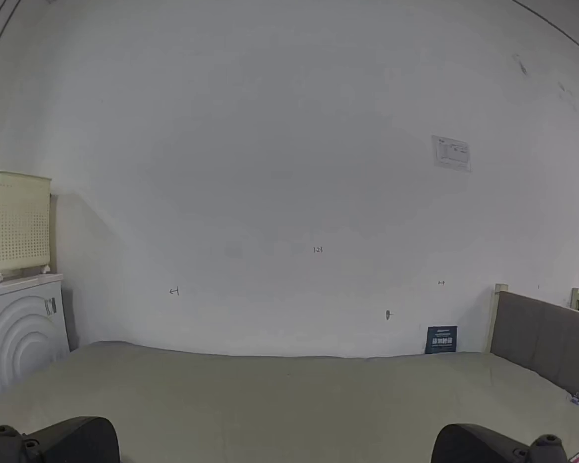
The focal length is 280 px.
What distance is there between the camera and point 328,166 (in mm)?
1225

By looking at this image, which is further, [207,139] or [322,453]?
[207,139]

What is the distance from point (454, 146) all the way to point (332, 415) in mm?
1329

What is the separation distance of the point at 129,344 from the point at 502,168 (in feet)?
6.915

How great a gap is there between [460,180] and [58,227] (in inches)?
81.35

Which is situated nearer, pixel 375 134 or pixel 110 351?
pixel 110 351

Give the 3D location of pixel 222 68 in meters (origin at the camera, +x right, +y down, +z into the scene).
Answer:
(-0.310, -0.813, 1.237)

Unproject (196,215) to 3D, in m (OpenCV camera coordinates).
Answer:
(-0.404, -0.078, 1.201)

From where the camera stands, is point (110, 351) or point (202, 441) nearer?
point (202, 441)

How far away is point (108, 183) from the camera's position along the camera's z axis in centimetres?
120.4

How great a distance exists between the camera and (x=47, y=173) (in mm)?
1195

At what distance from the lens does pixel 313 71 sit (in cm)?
124.9

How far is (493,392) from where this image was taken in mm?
686

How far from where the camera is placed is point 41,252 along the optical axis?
1037 mm

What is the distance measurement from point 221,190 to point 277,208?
0.255m

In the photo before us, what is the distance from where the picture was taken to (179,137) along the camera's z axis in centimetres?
121.8

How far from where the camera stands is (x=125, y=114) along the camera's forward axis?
1219mm

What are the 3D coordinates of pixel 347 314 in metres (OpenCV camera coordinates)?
(0.257, 0.359, 1.185)

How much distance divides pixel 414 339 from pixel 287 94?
1283 mm

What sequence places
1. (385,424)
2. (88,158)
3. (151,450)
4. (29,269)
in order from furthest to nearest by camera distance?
1. (88,158)
2. (29,269)
3. (385,424)
4. (151,450)

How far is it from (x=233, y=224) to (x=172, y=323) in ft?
1.751

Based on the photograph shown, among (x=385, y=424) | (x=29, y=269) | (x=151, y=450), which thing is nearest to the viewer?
(x=151, y=450)

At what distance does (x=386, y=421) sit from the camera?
613mm
